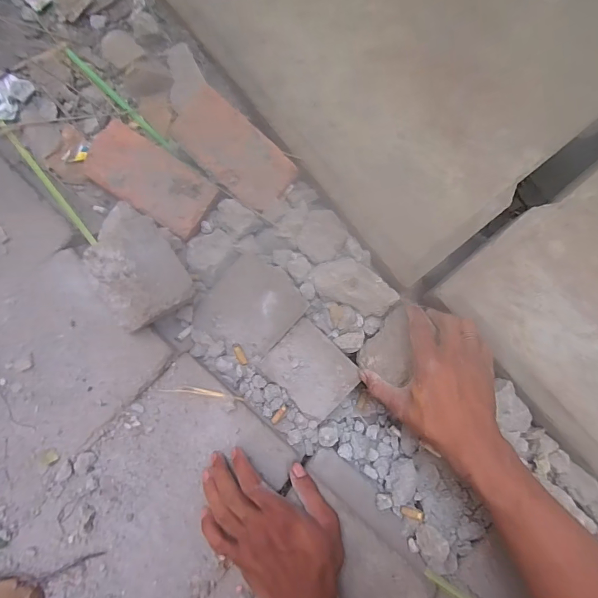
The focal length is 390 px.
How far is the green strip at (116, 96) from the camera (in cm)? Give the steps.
Edge pixels: (65, 49), (172, 151)
True size ≈ 19.4 cm
Size in the image = √((172 - 65)² + (151 - 49)²) = 148 px
Distance from the camera = focal length × true size / size in the image = 390 × 19.4 / 148 = 51.1 cm
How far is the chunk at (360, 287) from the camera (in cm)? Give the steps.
Edge pixels: (314, 267), (395, 303)
True size ≈ 10.7 cm
Size in the image = √((395 - 314)² + (303 - 267)²) = 89 px
Distance from the camera = focal length × true size / size in the image = 390 × 10.7 / 89 = 46.9 cm
